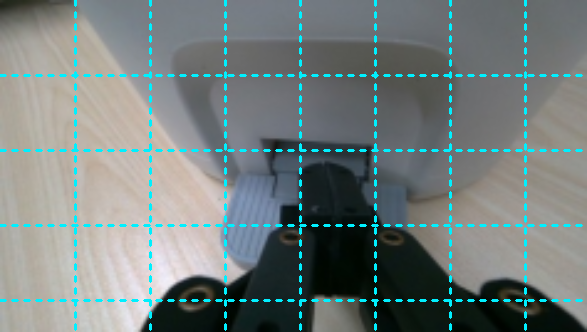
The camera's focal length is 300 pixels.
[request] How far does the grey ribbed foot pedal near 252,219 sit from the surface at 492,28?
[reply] 76 mm.
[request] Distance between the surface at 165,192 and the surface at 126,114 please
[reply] 68 mm.
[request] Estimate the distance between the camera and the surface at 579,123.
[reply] 137 mm.
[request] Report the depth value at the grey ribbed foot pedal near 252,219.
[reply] 93 mm.
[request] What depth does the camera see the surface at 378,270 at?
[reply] 62 mm.
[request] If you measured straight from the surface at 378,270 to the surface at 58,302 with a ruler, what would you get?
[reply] 118 mm.
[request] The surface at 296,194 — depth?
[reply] 99 mm.
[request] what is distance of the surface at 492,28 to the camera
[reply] 58 mm.
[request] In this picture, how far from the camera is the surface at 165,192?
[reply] 136 mm.
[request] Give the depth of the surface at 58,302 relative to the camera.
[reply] 110 mm.
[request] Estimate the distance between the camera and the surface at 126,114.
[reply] 172 mm.
